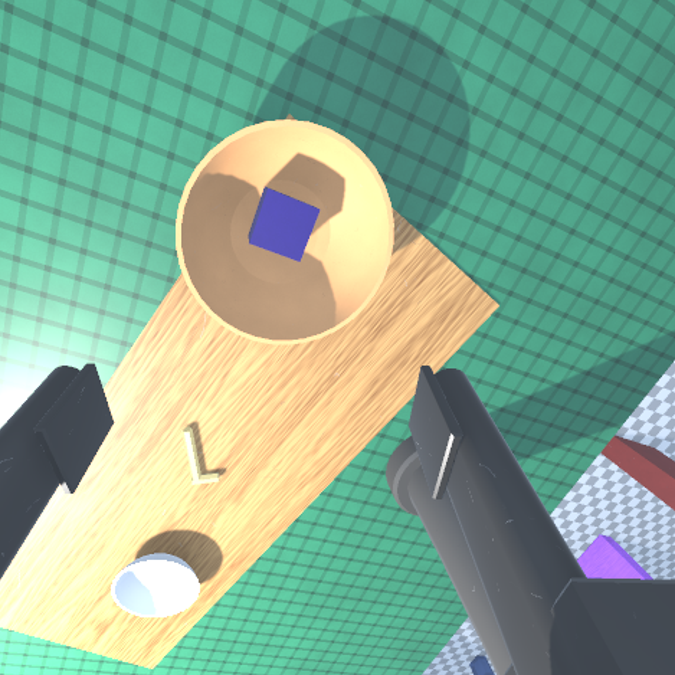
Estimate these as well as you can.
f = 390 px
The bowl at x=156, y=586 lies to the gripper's left.
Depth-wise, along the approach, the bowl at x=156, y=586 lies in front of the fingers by 12.0 cm.
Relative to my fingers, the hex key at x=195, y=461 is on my left.
